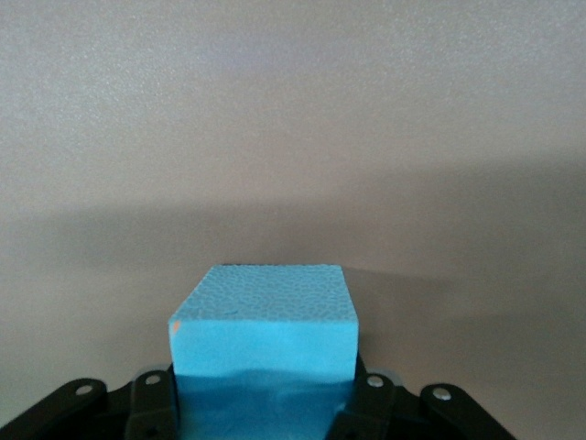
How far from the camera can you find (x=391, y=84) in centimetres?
13.6

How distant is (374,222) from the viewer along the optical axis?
0.15m

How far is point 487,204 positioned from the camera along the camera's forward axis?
144 millimetres

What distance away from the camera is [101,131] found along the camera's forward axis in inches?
5.95

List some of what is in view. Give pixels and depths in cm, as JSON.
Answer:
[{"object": "light blue block", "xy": [263, 321], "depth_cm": 10.6}]

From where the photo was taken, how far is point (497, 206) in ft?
0.47

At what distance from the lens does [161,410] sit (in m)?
0.09

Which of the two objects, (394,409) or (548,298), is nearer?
(394,409)

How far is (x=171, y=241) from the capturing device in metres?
0.16

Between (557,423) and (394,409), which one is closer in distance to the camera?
(394,409)

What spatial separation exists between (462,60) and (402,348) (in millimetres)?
124

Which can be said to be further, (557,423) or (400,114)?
(557,423)

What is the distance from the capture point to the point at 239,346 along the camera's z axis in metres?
0.11

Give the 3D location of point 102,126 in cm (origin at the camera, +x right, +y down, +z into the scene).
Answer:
(-8.3, -4.1, 15.1)

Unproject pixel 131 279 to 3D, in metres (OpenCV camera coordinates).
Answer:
(-0.078, 0.026, 0.168)

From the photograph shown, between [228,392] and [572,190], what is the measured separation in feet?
0.49

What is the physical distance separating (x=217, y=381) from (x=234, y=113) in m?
0.10

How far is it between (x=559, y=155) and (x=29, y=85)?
0.22m
